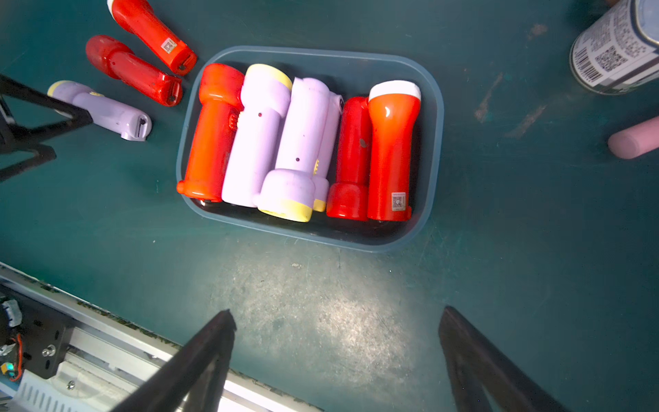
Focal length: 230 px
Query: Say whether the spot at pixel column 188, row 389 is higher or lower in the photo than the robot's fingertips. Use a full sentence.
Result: In the photo, the spot at pixel column 188, row 389 appears lower than the robot's fingertips.
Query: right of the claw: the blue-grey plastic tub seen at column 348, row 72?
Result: Yep.
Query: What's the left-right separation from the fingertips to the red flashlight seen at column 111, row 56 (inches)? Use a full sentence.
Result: Lining my fingers up with the red flashlight seen at column 111, row 56 takes a sideways move of 10.9 inches left.
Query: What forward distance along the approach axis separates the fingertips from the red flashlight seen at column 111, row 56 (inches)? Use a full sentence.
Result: Only counting the approach direction, the red flashlight seen at column 111, row 56 is forward of the fingertip plane by 10.5 inches.
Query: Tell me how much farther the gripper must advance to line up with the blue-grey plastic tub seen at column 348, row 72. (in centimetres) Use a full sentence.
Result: Projected onto the approach axis, the distance from the fingertips to the blue-grey plastic tub seen at column 348, row 72 comes to 19.4 centimetres.
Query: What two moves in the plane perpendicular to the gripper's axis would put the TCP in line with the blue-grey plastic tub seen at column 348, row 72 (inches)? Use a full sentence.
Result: In the gripper's frame, pointing the fingers straight at the blue-grey plastic tub seen at column 348, row 72 calls for a shift of 0.7 inches right and 3.5 inches up.
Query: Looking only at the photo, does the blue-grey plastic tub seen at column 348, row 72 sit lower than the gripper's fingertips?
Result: Nope.
